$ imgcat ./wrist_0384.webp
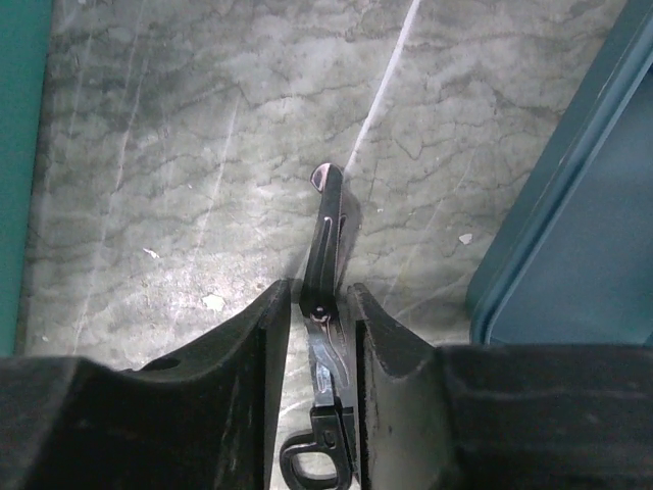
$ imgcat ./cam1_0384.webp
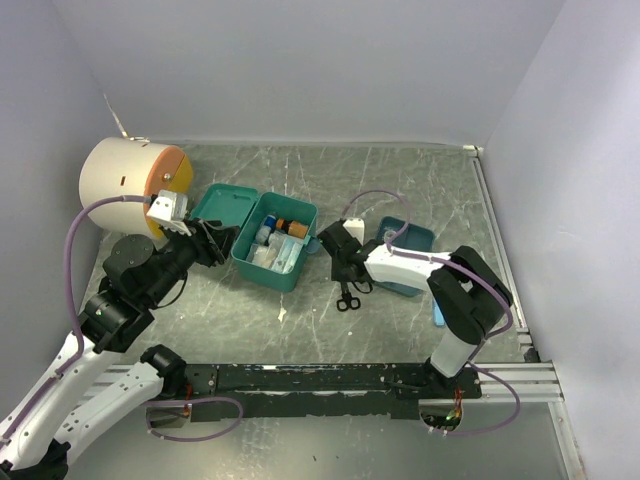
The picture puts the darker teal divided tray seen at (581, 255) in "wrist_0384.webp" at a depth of 14.4cm.
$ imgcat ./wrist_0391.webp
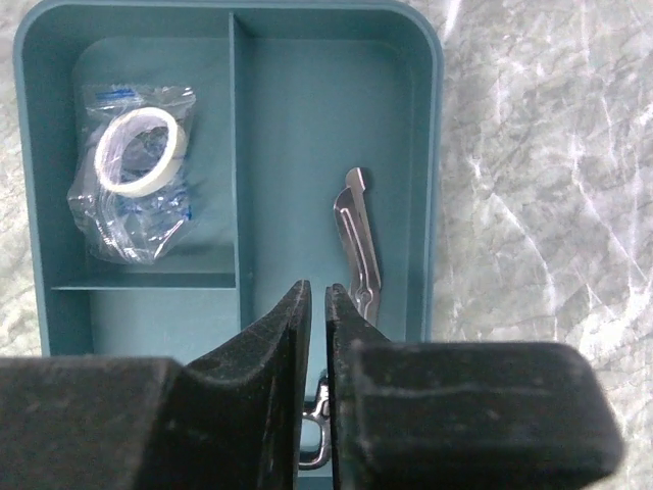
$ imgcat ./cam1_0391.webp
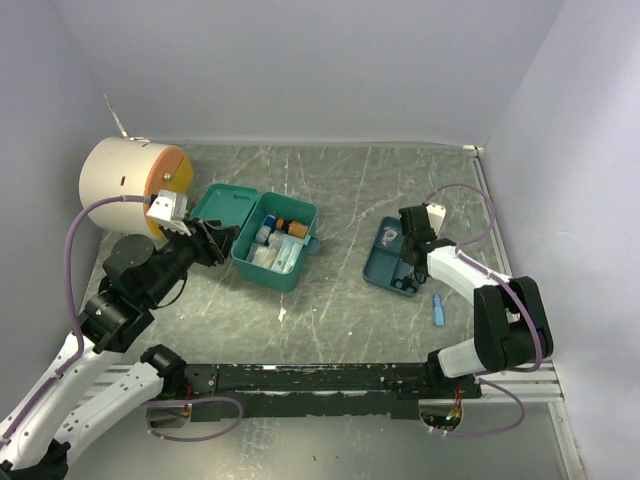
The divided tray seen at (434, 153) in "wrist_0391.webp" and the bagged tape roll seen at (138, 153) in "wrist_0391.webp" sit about 12.3cm from each other.
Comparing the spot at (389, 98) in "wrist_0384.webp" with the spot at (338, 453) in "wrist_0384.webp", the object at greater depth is the spot at (338, 453) in "wrist_0384.webp".
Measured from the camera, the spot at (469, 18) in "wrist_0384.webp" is 12.2cm away.
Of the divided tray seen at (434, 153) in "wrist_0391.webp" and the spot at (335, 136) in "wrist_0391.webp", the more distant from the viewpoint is the spot at (335, 136) in "wrist_0391.webp".
